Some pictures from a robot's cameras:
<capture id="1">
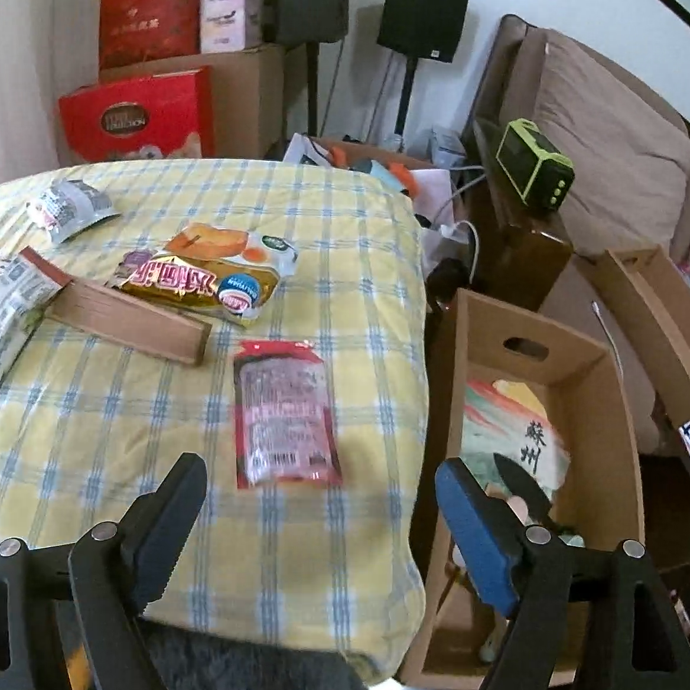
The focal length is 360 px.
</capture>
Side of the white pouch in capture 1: left.
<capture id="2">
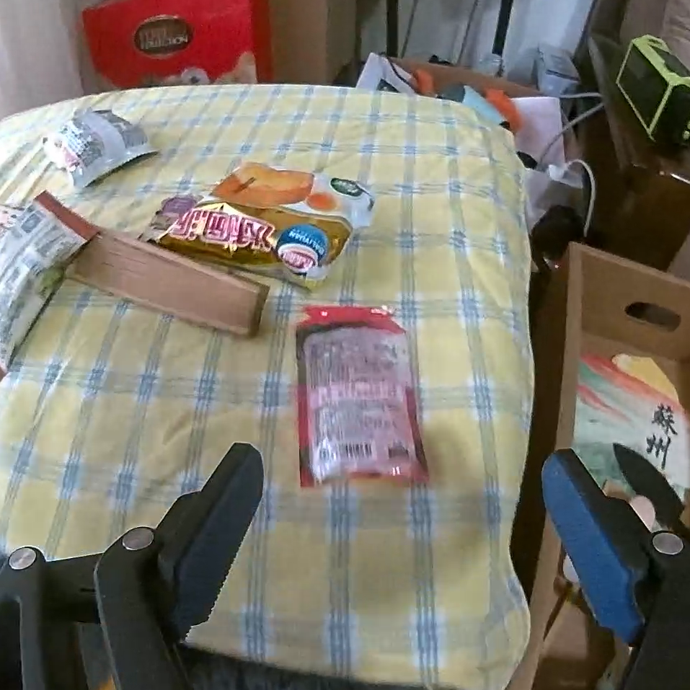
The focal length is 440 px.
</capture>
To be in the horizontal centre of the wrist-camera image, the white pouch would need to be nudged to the right.
